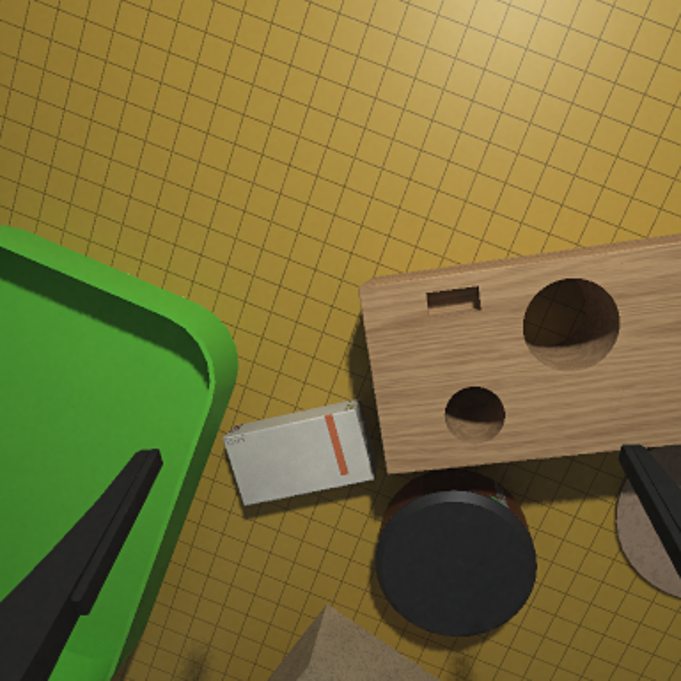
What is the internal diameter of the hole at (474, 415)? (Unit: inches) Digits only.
1
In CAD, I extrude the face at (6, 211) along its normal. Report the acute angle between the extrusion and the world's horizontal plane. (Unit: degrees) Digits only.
90
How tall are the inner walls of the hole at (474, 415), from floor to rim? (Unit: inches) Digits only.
2
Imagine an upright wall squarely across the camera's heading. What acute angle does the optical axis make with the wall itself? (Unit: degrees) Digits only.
15
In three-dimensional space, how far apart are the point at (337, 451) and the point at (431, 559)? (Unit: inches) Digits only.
3
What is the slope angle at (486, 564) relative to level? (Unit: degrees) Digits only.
0
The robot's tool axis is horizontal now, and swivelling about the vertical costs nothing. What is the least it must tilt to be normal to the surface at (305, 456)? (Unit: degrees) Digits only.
90
